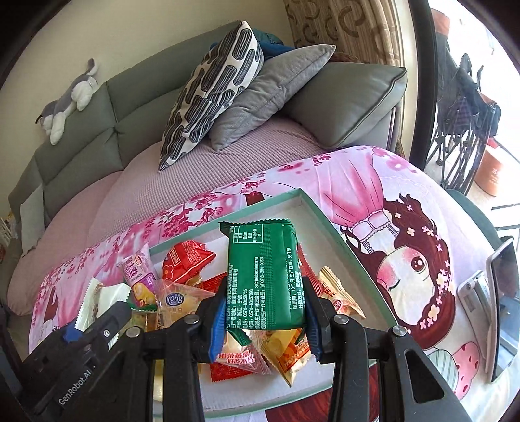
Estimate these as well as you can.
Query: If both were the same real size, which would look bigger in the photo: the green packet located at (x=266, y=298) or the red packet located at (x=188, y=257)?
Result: The green packet.
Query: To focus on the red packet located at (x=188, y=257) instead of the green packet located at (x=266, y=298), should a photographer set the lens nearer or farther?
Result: Farther.
